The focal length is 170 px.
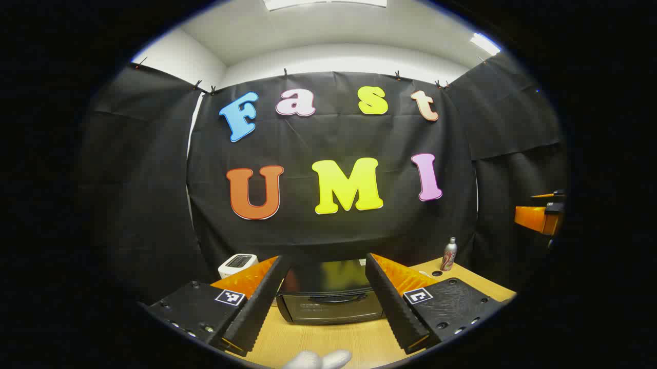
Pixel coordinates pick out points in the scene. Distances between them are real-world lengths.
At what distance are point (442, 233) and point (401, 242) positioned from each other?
0.930ft

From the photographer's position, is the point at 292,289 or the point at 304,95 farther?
the point at 304,95

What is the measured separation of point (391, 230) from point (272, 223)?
1.811 ft

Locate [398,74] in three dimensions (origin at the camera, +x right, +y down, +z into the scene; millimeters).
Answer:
(543, -990, 862)

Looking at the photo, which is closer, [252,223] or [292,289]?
[292,289]

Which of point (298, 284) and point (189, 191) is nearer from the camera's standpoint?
point (298, 284)

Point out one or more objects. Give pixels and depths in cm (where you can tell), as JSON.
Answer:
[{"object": "small can", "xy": [449, 254], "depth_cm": 47.5}, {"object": "table", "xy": [328, 341]}, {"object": "white toaster", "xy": [237, 263], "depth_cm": 49.6}, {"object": "black electric oven", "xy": [331, 296], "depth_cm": 29.5}]

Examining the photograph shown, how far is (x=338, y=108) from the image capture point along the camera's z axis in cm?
82.2

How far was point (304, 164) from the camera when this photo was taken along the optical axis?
0.761m

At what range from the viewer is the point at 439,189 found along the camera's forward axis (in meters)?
0.729

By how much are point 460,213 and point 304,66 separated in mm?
1529

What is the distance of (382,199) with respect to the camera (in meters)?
0.734

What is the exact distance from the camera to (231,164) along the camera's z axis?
0.725 m

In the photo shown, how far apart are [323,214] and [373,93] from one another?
880 mm

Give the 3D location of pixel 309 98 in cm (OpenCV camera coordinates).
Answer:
(-10.5, -60.5, 82.0)

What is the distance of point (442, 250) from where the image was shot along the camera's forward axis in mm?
711

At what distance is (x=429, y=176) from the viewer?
73.4 cm

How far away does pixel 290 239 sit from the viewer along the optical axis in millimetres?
690
